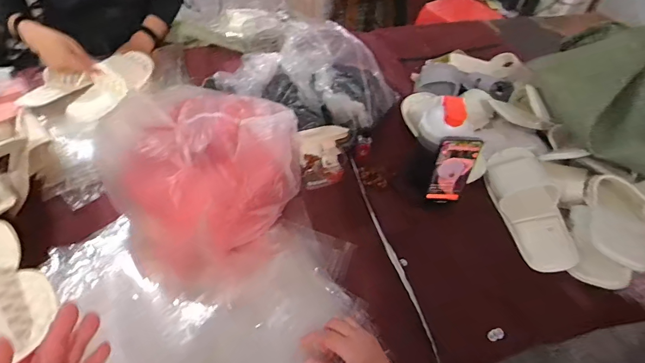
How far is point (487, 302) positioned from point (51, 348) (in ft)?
2.02

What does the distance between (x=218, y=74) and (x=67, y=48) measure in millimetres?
383

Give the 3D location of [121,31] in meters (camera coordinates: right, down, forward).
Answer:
(-0.569, -0.426, 1.067)

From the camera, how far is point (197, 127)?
61.9cm

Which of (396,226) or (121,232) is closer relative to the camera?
(121,232)

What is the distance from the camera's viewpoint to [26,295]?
448 mm

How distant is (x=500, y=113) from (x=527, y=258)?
1.210 ft

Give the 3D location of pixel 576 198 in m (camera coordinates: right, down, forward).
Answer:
(0.522, 0.034, 0.772)

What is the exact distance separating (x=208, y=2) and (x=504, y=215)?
1.21 metres

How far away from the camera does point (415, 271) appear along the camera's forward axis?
67.1 centimetres

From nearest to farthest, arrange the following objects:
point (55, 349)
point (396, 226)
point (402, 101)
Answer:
point (55, 349), point (396, 226), point (402, 101)

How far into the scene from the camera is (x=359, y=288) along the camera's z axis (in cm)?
63.5

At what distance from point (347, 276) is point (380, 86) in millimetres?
488

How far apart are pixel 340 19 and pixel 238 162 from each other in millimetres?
2000

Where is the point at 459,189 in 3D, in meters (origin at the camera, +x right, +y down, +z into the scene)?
(0.277, 0.016, 0.761)

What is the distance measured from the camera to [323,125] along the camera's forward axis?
807 mm

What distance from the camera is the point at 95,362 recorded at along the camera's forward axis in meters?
0.30

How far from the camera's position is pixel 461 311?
63.6 cm

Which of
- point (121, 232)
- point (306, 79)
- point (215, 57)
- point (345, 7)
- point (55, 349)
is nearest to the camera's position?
point (55, 349)

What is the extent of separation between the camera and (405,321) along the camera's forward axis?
60.0cm

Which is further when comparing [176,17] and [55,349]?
[176,17]

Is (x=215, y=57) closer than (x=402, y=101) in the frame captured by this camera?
No

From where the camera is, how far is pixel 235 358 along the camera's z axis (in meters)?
0.52
